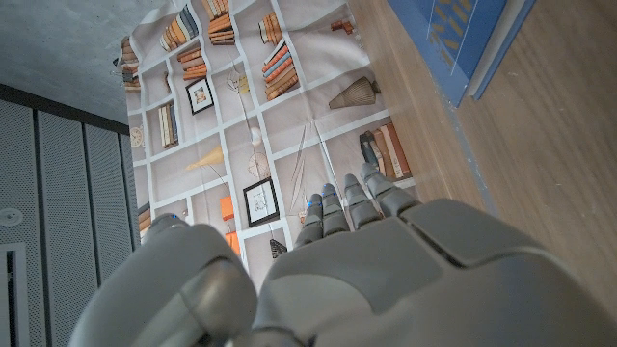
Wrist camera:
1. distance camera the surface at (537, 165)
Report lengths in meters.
Estimated at 0.170 m.
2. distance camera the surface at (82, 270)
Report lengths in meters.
Estimated at 1.084 m.
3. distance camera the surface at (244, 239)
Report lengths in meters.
Estimated at 0.606 m.
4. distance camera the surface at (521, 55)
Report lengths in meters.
Estimated at 0.155 m.
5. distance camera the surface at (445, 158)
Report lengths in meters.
Estimated at 0.319 m.
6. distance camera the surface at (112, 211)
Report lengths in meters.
Estimated at 1.298 m.
